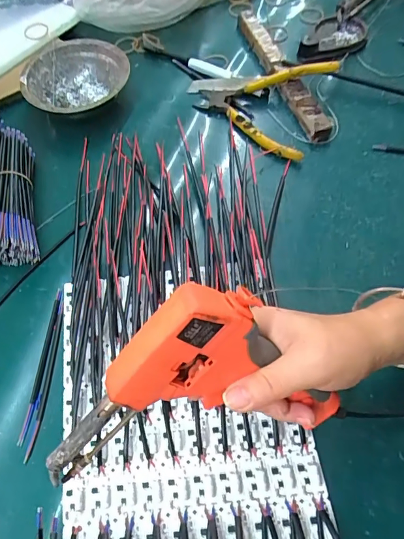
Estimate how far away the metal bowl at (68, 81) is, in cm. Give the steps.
Edges: (20, 76), (129, 76)
Actual size parallel to the image plane: about 13.2 cm
Size in pixels = 129 - 20 = 109 px
Focal length: about 410 px
Distance from the camera = focal length * actual size / size in pixels = 410 * 13.2 / 109 = 49.7 cm
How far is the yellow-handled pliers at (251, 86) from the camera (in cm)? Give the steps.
Edges: (188, 93), (340, 62)
Actual size parallel to the image plane: about 18.2 cm
Size in pixels = sqrt((340 - 188)^2 + (93 - 62)^2) = 155 px
Distance from the camera = focal length * actual size / size in pixels = 410 * 18.2 / 155 = 48.1 cm
